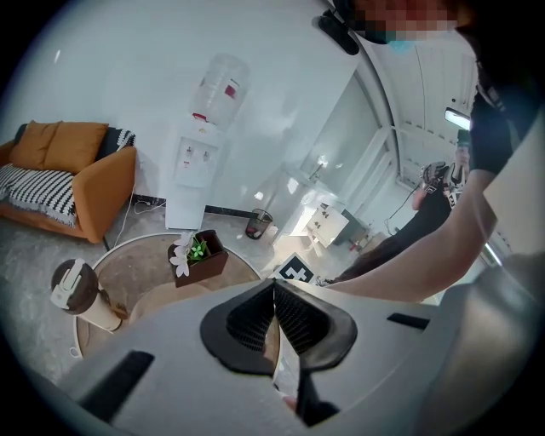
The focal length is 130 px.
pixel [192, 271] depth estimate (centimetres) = 29.9
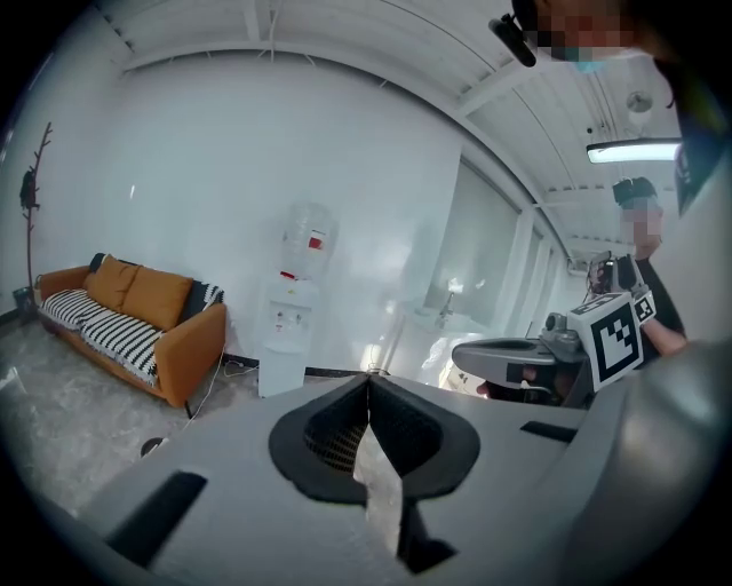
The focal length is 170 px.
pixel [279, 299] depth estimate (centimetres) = 92.2
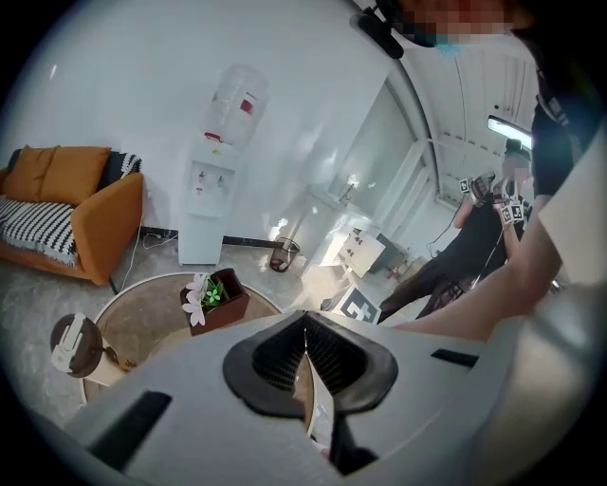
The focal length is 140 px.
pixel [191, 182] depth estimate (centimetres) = 64.9
